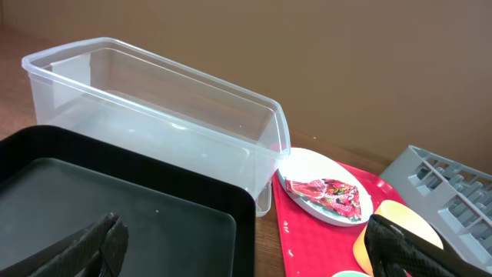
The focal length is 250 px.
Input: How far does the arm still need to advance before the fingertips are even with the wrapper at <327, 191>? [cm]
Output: 24.2 cm
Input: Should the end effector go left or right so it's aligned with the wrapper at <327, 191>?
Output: right
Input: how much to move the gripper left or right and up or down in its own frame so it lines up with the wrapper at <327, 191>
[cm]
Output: right by 12.4 cm / down by 17.3 cm
